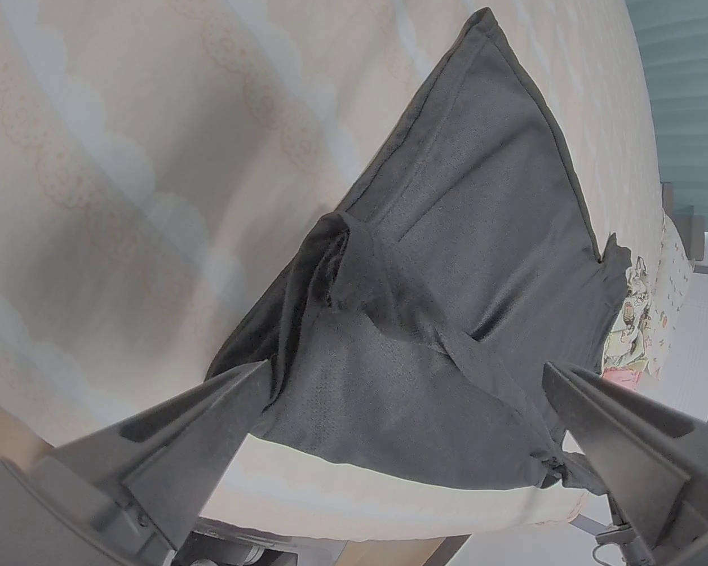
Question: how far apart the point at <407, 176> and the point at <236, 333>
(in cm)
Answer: 10.9 centimeters.

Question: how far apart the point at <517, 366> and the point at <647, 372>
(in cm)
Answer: 139.5 centimeters.

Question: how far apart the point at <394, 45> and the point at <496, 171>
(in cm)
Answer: 11.1 centimeters.

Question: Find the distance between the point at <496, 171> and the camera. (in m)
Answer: 0.180 meters.

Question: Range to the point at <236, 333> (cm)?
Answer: 12.2 centimeters.

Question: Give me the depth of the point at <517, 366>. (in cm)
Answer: 24.7 centimeters.

